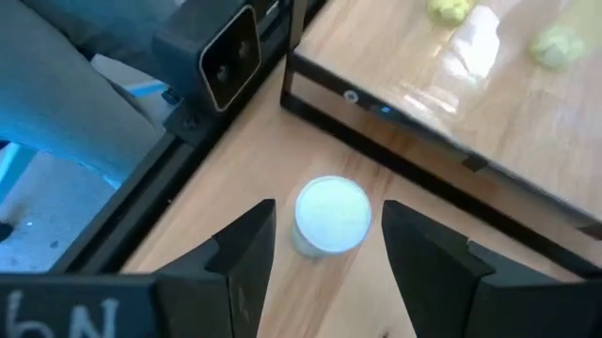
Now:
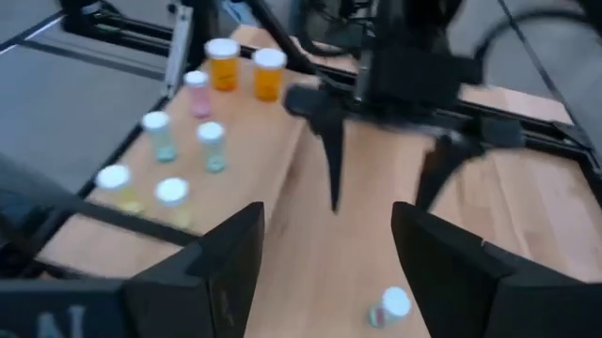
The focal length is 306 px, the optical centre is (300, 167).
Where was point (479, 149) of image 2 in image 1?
moved
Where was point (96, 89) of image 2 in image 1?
out of view
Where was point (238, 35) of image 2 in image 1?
out of view
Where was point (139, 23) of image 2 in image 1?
out of view
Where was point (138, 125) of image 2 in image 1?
out of view
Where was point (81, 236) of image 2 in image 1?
[361, 33]
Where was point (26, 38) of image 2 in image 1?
out of view
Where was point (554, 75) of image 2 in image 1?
out of view
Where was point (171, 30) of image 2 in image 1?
out of view
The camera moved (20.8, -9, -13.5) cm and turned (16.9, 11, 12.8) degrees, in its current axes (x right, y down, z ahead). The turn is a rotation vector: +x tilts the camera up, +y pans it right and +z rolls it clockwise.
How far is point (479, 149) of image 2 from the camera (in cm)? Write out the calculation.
In image 1: it moved, so can't triangulate
Estimated depth ≈ 22.5 cm
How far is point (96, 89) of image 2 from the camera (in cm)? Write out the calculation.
In image 1: out of view, so can't triangulate
Estimated depth ≈ 165.0 cm
